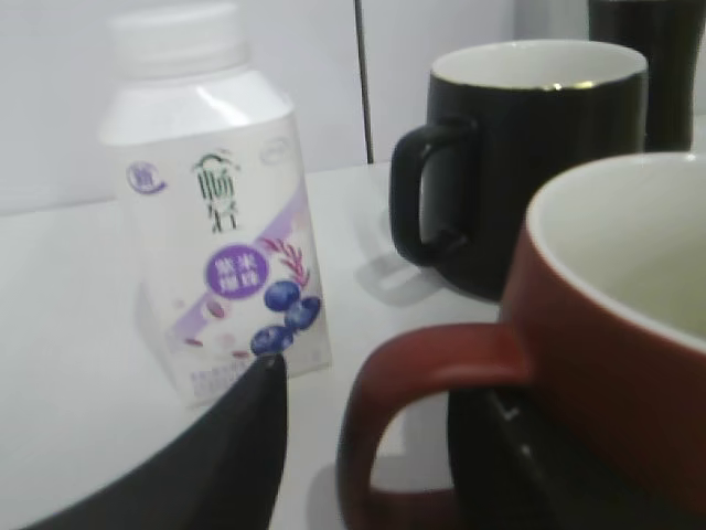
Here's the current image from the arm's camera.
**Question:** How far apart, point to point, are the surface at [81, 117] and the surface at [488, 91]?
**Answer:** 25.2cm

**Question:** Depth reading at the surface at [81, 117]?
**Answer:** 32.8cm

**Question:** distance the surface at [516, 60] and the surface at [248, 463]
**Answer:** 21.9cm

